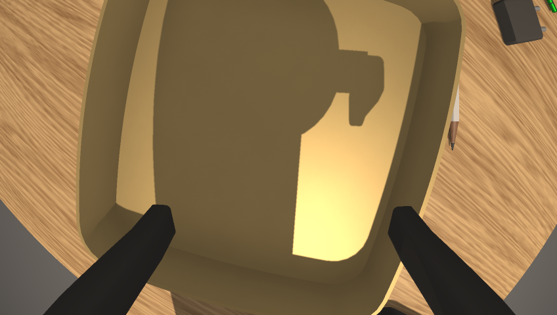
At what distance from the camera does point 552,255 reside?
0.958 m

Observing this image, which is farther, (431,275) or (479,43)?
(479,43)

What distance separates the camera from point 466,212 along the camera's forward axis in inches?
7.71

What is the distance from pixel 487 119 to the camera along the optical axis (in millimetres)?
182

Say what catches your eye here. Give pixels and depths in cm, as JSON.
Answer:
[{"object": "bin", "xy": [267, 142], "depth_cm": 19.0}, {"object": "plug", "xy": [518, 21], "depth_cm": 14.9}]

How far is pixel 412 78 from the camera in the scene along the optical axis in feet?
0.585

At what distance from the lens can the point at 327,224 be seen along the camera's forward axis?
19.8 cm

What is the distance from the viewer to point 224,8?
0.176 m

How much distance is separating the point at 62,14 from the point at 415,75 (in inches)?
11.60

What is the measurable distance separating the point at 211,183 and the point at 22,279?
6.229 feet

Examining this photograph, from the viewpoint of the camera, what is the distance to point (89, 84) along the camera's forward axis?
5.54 inches

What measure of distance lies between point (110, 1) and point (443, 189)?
262 millimetres

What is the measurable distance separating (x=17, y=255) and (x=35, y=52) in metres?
1.692

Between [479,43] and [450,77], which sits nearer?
[450,77]

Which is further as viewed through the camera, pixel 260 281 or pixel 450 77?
pixel 260 281

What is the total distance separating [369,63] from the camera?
7.01 inches

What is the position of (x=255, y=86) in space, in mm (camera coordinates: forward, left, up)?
(184, 15, 47)

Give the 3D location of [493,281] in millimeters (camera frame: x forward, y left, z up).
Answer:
(207, -210, -121)
